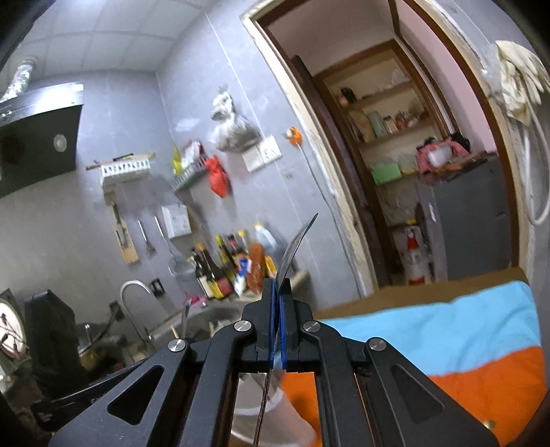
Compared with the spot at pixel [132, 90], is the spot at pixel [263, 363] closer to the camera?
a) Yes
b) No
a
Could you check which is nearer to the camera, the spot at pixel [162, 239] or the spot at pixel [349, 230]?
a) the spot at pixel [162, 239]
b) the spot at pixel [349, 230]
b
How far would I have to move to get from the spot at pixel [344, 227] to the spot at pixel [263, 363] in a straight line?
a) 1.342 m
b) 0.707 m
b
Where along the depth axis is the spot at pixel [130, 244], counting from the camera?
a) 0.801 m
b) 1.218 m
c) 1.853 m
a
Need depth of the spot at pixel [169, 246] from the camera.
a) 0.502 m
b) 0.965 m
b
